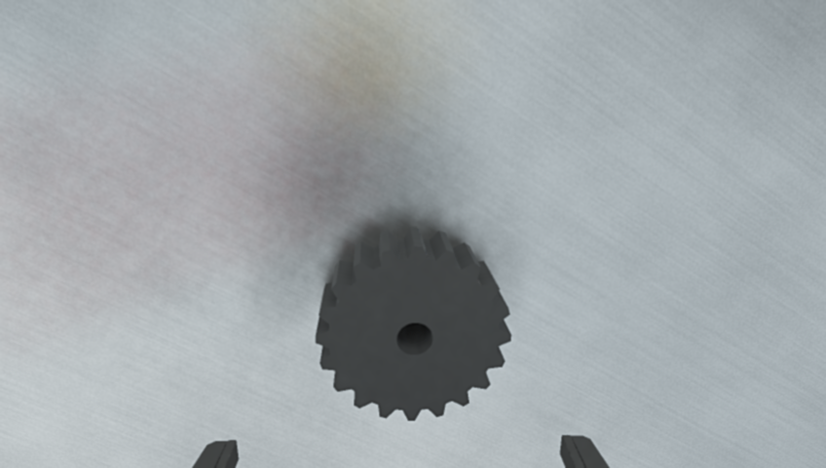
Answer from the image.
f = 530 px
If you compare pixel (793, 344) and the gear near (417, 350), the one nearest the gripper jaws is the gear near (417, 350).
Measured from the fingertips, pixel (510, 229) is 6.2 cm away.
Measured from the fingertips, pixel (582, 33) is 10.6 cm away.
